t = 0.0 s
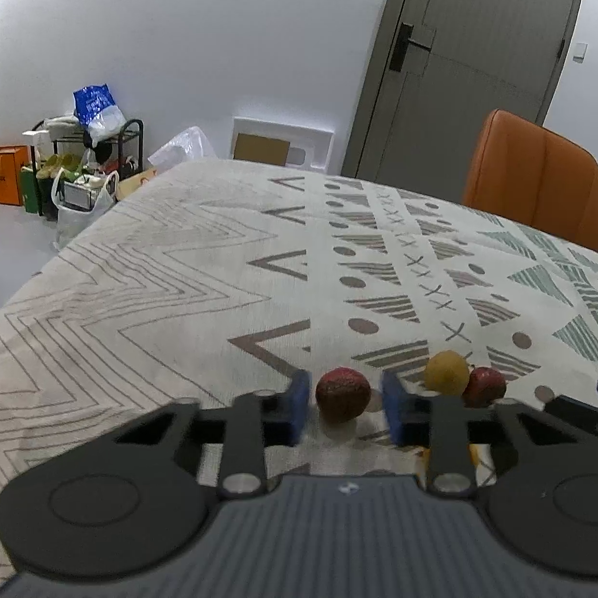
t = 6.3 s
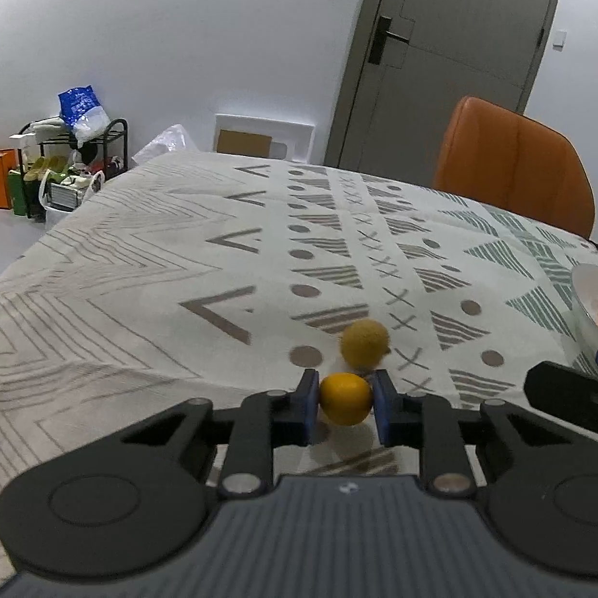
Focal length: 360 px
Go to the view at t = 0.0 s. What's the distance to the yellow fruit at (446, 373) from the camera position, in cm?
18.3 cm.
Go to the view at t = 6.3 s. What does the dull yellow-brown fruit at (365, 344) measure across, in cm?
2.8 cm.
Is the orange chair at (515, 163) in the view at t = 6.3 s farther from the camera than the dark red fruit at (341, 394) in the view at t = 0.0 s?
Yep.
